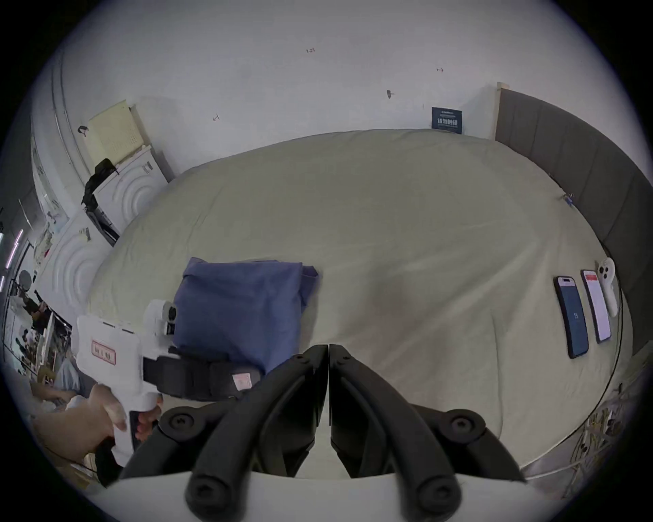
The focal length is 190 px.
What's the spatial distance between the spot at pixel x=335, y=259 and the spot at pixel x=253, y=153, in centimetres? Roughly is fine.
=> About 87 cm
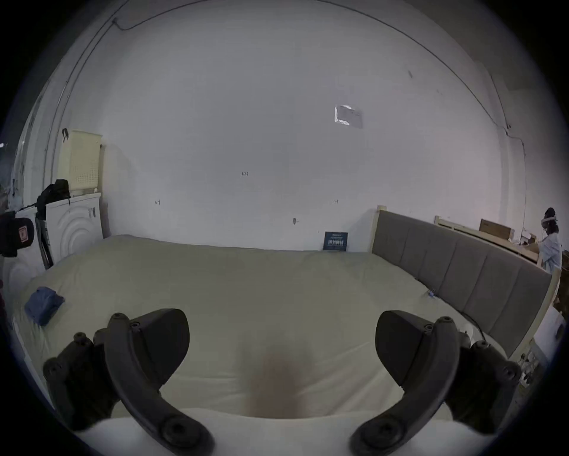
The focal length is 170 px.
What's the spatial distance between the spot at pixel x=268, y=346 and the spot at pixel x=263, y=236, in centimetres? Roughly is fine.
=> About 78 cm
